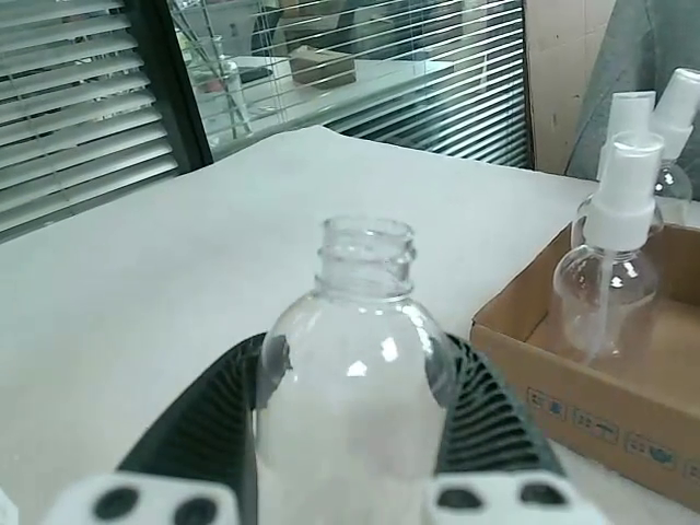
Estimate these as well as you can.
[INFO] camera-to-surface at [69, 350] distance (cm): 39.6
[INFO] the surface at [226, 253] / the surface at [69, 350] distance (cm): 16.3
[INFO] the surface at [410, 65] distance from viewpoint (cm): 107.1
